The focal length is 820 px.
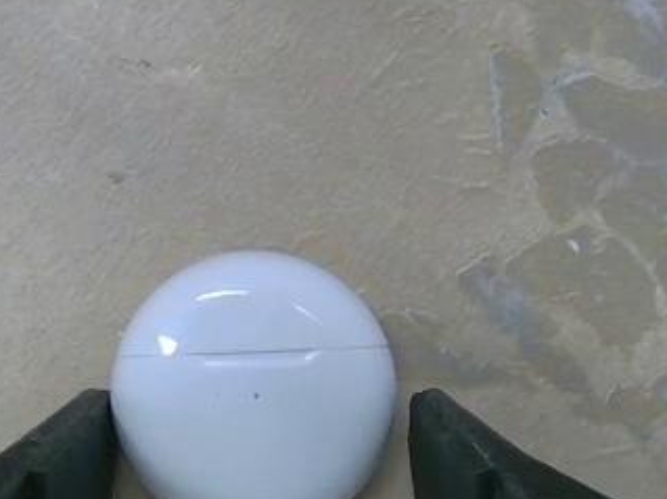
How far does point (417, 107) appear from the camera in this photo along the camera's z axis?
165 mm

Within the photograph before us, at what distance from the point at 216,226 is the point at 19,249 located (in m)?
0.037

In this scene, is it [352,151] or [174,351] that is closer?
[174,351]

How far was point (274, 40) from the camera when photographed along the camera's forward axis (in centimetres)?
16.3

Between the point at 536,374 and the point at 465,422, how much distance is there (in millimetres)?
41

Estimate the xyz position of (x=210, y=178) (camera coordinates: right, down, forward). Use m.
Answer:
(-0.024, -0.013, 0.158)

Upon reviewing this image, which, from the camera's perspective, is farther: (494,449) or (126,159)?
(126,159)

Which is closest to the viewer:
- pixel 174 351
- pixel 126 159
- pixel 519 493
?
pixel 519 493

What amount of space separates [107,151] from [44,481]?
0.076 meters

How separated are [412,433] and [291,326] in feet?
0.096

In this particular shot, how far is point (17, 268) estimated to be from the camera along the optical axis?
15.1 cm

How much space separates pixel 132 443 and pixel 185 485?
0.038 ft

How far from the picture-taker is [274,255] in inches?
5.73

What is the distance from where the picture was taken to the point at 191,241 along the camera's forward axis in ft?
0.510

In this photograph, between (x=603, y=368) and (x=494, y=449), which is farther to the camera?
(x=603, y=368)

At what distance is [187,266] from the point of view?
15.5cm

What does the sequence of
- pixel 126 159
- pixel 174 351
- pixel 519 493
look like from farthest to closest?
pixel 126 159 > pixel 174 351 > pixel 519 493

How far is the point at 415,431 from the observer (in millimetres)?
142

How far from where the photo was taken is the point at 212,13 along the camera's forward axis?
16.2cm

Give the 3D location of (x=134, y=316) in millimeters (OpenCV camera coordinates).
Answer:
(-35, 12, 142)

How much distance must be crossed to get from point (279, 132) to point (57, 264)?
49mm

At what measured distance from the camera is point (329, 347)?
13.8 cm

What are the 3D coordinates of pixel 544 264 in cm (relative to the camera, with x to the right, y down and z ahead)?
(4.1, 0.3, 16.4)
